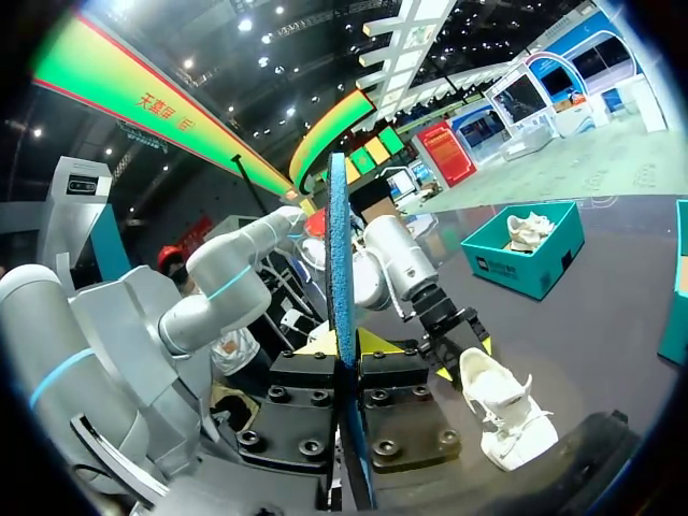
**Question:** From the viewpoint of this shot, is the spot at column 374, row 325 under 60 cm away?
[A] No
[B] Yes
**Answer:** [A]

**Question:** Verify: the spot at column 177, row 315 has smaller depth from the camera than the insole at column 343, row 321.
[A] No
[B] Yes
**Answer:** [A]

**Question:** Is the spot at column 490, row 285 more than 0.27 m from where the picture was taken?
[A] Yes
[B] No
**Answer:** [A]

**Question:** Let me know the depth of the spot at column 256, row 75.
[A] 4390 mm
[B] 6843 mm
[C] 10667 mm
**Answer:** [A]

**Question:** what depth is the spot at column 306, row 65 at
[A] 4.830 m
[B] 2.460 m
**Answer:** [A]

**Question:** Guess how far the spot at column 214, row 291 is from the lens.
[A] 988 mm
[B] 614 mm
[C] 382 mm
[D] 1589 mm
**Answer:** [C]

